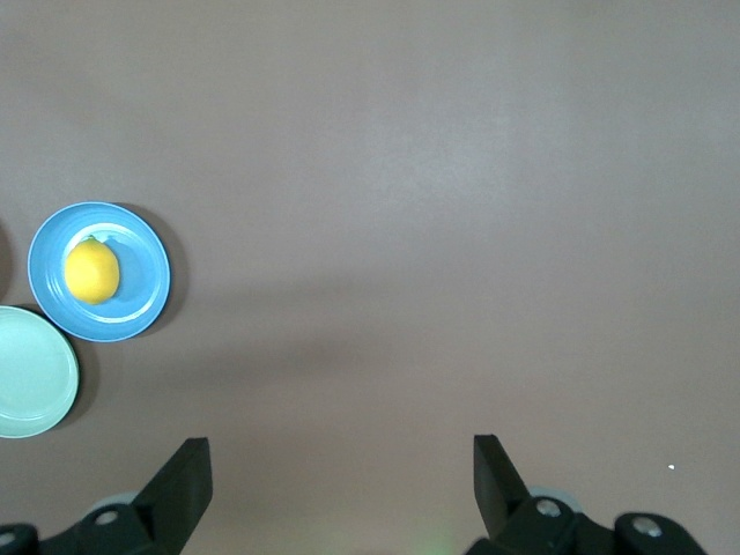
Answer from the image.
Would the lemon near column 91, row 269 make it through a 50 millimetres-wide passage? No
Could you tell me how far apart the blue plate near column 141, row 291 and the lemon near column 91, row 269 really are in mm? 73 millimetres
